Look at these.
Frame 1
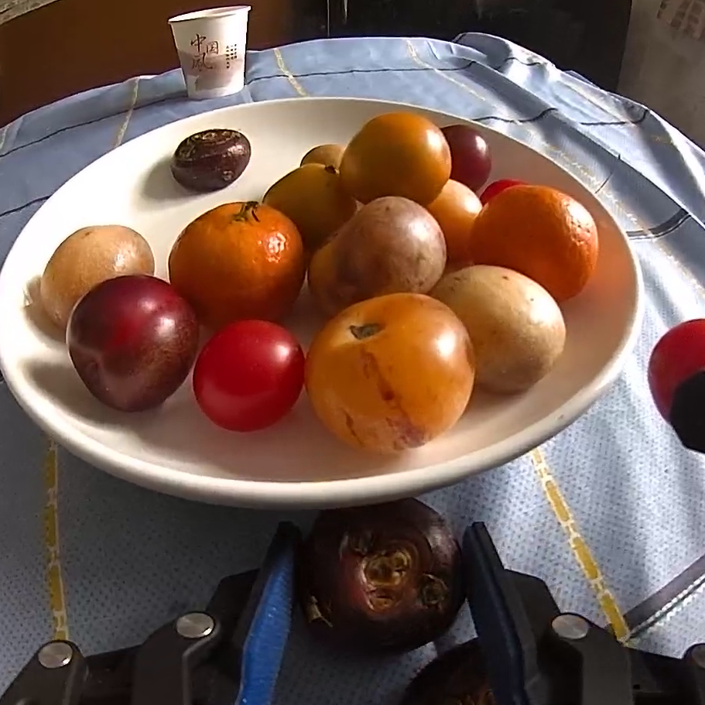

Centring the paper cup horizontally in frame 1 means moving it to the right.
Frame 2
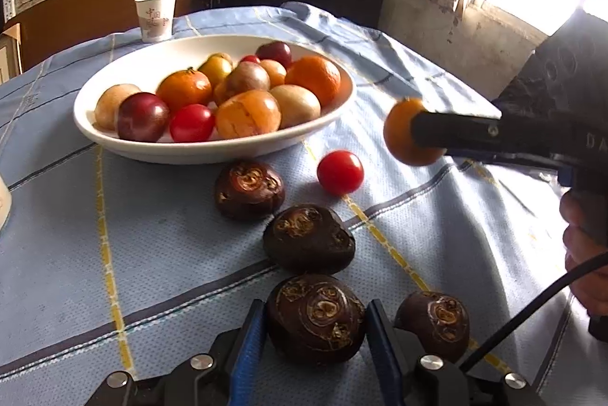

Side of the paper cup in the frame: left.
